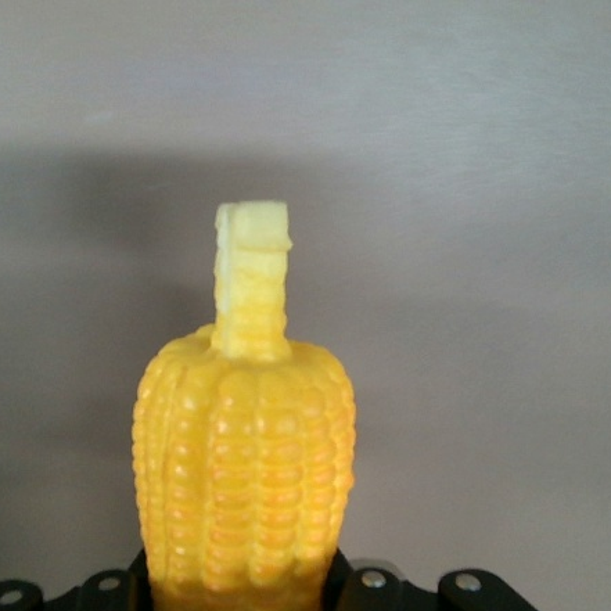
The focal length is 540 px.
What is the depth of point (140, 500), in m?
0.122
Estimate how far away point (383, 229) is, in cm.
19.8
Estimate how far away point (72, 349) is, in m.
0.216
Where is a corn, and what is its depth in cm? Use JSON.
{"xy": [243, 432], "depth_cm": 10.4}
